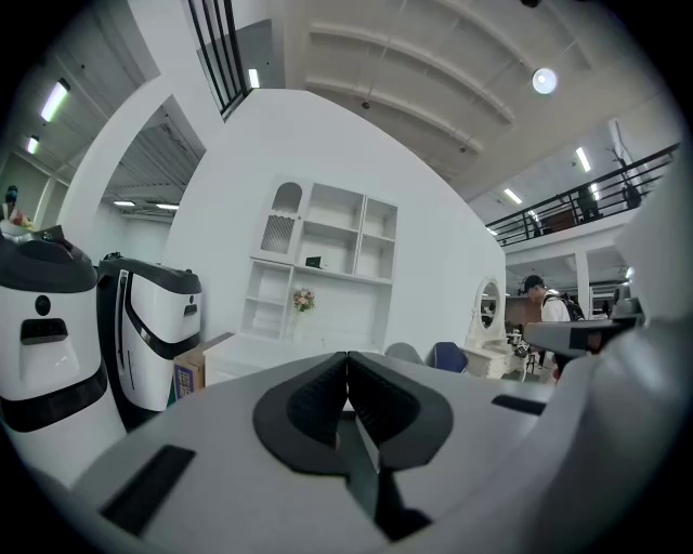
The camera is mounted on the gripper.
Q: How far off is the surface at [386, 378] from whoever took this picture? Give it in centimeters.
A: 7 cm
Q: Depth-wise, which is further back, the surface at [406, 341] or the surface at [442, 157]?
A: The surface at [442, 157]
Q: Camera-to-surface at [230, 254] range? Give it in centimeters.
A: 116 cm
Q: How far into the scene is the surface at [488, 196], counting from the camera? Give it in centimeters.
A: 440 cm
Q: Hey, which is nearer the camera, the surface at [370, 369] or the surface at [374, 335]?
A: The surface at [370, 369]
Q: Between the surface at [442, 157] and the surface at [488, 196], what's the distance? Give it in centimeters.
A: 227 cm
